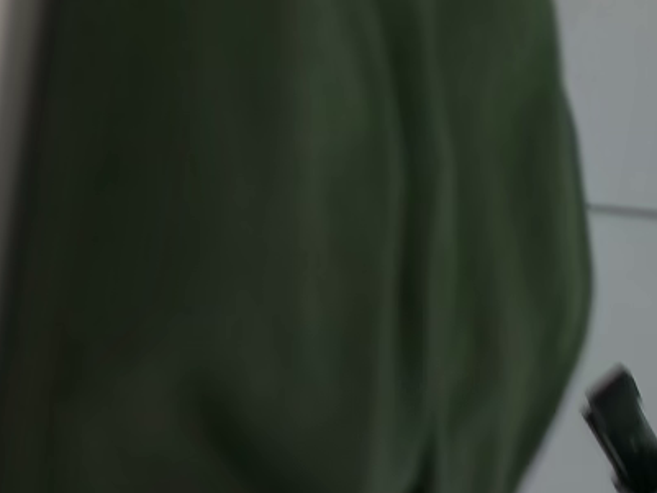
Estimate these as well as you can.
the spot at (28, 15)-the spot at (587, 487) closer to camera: The spot at (28, 15).
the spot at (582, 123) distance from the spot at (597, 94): 3 centimeters.
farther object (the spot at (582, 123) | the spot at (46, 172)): The spot at (582, 123).
